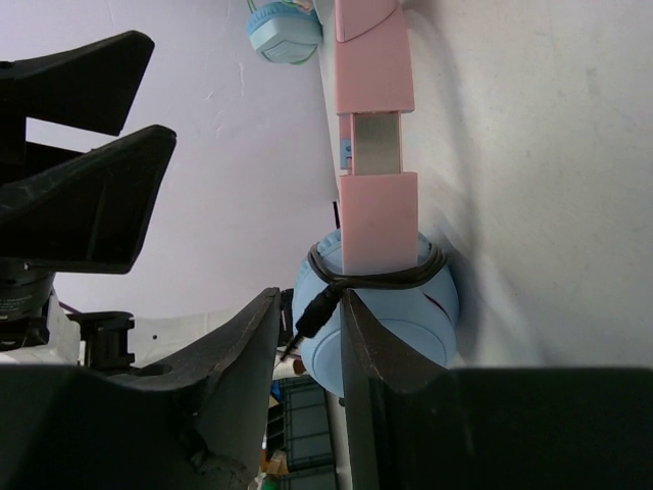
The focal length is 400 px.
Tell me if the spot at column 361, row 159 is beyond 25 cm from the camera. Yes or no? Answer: no
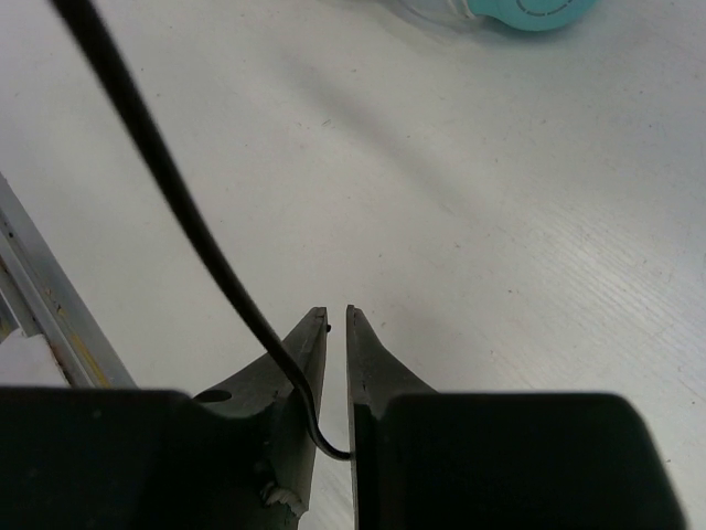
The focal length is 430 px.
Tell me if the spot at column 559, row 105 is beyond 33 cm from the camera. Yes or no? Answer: no
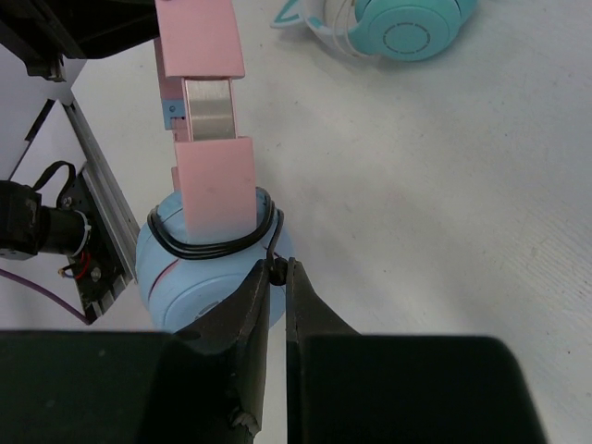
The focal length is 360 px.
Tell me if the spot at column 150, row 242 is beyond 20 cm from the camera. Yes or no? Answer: no
